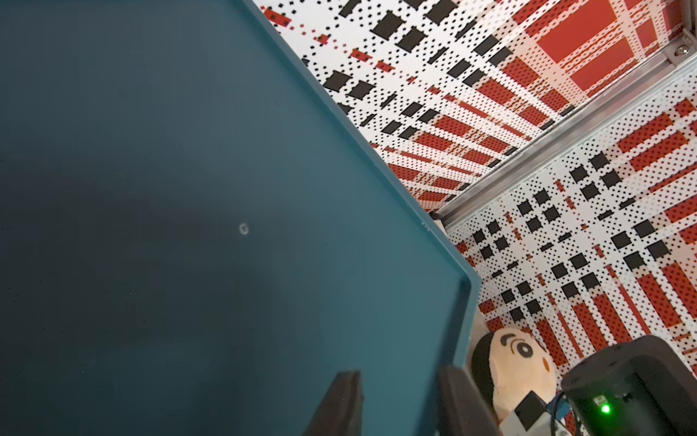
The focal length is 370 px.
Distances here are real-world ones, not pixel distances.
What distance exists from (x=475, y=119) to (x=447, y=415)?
432mm

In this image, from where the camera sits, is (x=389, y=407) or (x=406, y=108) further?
(x=406, y=108)

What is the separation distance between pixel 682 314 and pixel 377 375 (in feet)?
1.786

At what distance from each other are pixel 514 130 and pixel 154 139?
499 millimetres

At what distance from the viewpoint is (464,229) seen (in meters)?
0.683

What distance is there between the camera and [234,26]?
0.574ft

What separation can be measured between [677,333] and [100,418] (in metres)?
0.625

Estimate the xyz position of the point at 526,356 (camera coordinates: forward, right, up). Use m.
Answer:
(0.452, 0.225, -0.162)

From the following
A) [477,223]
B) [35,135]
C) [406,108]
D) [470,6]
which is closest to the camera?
[35,135]

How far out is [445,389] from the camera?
89 millimetres

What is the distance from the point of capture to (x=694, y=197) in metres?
0.433

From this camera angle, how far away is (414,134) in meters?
0.443

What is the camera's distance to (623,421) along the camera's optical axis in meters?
0.208

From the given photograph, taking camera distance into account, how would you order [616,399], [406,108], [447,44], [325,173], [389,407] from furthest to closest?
[406,108] → [447,44] → [616,399] → [325,173] → [389,407]

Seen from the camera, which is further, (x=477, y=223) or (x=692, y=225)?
(x=477, y=223)

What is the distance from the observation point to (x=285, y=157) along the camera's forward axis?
0.515 feet

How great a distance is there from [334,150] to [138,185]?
0.083 metres

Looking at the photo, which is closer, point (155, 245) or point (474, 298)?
point (155, 245)

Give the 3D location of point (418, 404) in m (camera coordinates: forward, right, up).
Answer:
(0.139, 0.027, -0.064)

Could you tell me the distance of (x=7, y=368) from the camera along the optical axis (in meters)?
0.089

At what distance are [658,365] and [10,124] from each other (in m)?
0.299

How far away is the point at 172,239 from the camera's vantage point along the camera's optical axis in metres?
0.116

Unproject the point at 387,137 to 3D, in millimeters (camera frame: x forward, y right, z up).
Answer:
(433, 49, 92)
